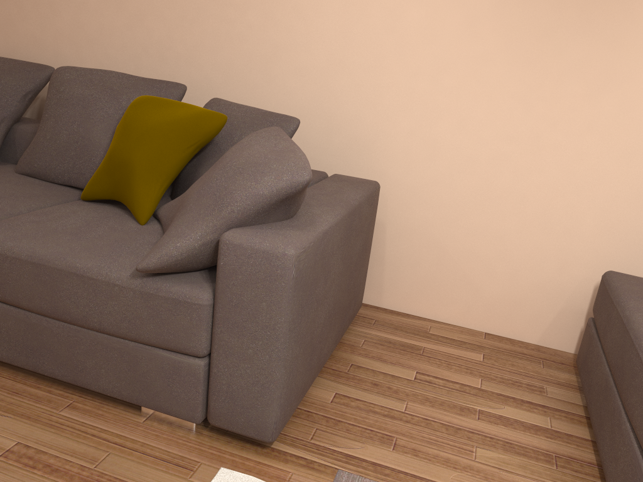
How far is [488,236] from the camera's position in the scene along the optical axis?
2885 millimetres

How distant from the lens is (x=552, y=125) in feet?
8.71

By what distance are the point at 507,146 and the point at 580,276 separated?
0.75 m

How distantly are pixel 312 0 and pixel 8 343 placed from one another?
2108 millimetres

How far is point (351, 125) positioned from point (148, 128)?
3.64ft

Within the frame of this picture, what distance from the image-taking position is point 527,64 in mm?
2621

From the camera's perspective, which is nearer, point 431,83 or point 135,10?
point 431,83

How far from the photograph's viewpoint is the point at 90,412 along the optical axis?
2.00 m

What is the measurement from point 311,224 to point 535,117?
1419 millimetres

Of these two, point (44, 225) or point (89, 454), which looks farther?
point (44, 225)

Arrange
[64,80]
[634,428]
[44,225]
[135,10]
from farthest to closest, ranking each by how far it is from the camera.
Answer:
[135,10] → [64,80] → [44,225] → [634,428]

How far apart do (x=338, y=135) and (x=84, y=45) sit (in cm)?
165

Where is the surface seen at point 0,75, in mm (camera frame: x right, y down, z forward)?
(-1734, -895, 3013)

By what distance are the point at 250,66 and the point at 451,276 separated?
62.2 inches

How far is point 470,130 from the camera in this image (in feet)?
9.10

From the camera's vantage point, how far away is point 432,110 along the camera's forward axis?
2803 mm

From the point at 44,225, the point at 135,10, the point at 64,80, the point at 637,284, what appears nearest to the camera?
the point at 44,225

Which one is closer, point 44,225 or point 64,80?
point 44,225

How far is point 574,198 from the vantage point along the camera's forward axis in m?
2.71

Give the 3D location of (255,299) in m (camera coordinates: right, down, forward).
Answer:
(-0.20, 0.18, 1.71)

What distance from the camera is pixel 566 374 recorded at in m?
2.69

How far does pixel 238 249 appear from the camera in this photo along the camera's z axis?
169 cm

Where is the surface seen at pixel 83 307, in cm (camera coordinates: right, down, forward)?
(-82, 23, 192)
